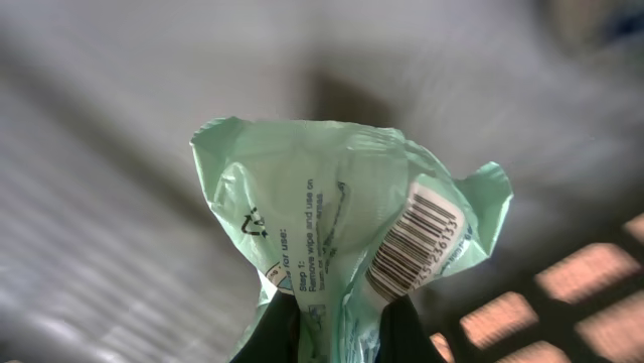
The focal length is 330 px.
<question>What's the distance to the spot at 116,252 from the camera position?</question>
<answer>around 156mm</answer>
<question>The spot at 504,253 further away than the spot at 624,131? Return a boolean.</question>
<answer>true</answer>
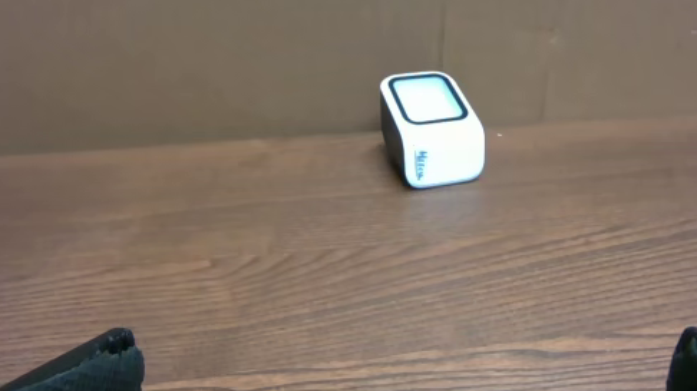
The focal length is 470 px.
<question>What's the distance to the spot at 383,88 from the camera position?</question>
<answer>around 506mm</answer>
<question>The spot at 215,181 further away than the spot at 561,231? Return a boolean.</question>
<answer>true</answer>
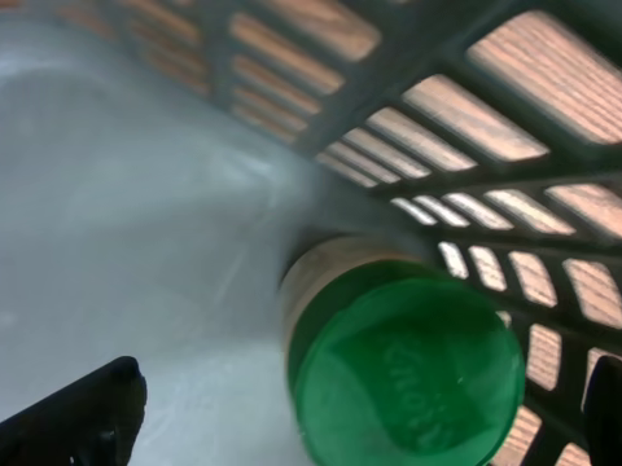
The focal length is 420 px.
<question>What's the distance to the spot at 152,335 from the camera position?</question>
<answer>around 186mm</answer>
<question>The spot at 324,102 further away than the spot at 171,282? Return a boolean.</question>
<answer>false</answer>
